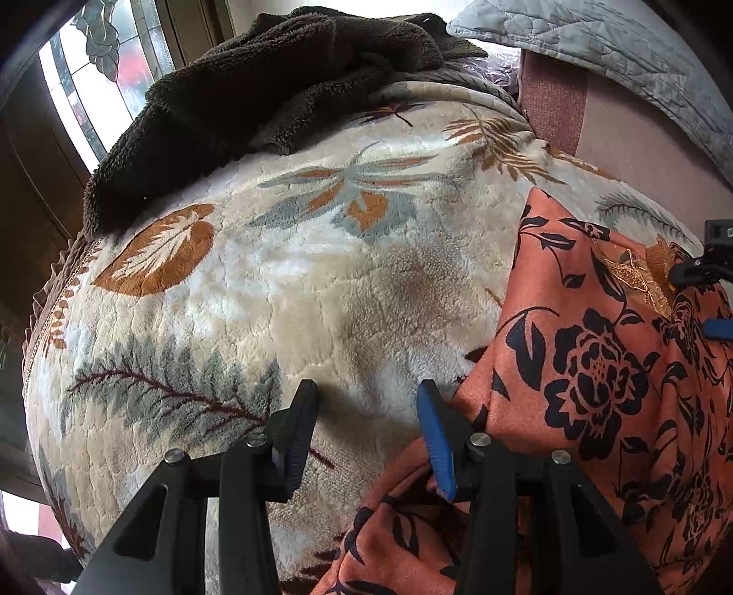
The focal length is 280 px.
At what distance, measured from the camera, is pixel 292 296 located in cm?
14.4

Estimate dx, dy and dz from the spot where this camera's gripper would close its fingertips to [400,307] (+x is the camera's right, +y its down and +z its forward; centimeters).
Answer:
(1.7, -3.8, 0.4)

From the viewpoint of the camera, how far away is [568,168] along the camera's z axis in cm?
24.0

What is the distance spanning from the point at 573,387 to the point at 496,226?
0.133m

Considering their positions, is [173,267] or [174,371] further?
[173,267]

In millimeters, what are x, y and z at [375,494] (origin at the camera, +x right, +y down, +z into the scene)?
(4, 73, 97)

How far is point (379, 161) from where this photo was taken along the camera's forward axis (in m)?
0.224

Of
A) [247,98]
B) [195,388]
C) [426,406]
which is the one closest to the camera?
[426,406]

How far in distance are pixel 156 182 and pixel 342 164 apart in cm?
21.5

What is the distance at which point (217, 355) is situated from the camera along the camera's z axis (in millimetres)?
141

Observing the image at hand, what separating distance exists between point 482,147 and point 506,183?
54 millimetres

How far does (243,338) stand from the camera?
14.4 centimetres

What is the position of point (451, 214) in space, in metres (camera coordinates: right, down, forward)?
(0.060, -0.070, 0.181)

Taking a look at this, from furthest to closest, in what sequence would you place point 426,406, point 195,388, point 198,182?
point 198,182
point 195,388
point 426,406

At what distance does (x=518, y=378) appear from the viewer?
96 mm

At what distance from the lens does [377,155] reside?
0.230m

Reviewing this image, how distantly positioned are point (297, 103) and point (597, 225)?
12.76 inches

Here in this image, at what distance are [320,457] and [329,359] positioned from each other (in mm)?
45

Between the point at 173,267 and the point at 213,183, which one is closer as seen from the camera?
the point at 173,267

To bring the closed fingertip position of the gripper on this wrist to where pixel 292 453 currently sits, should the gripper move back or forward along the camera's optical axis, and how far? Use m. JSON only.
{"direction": "back", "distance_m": 0.054}

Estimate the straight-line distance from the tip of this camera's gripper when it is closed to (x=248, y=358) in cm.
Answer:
6.3

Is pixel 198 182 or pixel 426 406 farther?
pixel 198 182

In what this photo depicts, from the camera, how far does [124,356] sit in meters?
0.144

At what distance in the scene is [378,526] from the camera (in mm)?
85

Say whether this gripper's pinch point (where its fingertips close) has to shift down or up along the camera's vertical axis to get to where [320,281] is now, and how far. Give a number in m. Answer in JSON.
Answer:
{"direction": "up", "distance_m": 0.052}

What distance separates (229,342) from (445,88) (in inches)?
15.58

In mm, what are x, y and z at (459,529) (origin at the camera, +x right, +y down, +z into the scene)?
(36, 82, 80)
